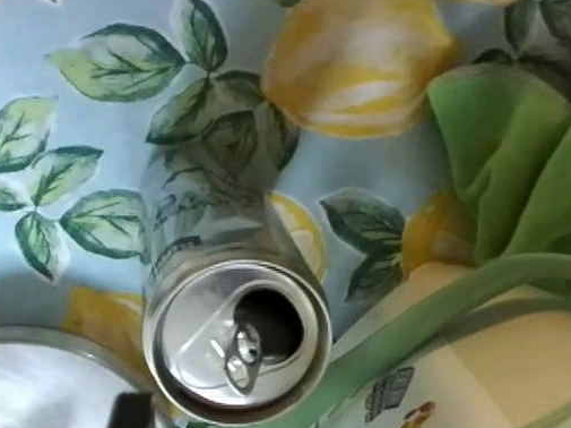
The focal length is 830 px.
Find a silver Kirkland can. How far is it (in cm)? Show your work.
Location: (234, 321)
Opposite edges: (143, 284), (317, 283)
Size in the image = √((317 − 143)² + (284 − 283)²) = 174 px
True size ≈ 5.0 cm
Depth = focal length × true size ÷ size in the image = 830 × 5.0 ÷ 174 = 23.9 cm
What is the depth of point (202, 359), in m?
0.238
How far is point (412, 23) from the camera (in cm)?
35.4
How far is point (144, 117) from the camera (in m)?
0.358
